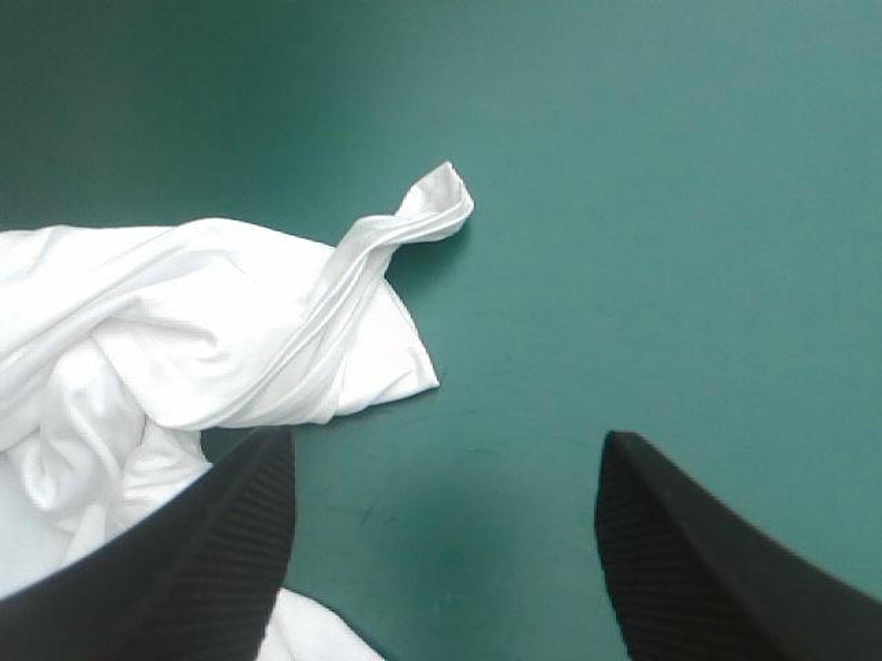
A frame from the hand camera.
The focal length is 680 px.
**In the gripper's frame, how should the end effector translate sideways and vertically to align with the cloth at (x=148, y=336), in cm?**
Left: 15.2 cm, then down: 7.0 cm.

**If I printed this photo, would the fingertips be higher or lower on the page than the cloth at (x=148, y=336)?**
Lower.

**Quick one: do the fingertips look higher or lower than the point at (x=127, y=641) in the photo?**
Higher.

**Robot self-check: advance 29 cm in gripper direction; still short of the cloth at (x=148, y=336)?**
Nope.

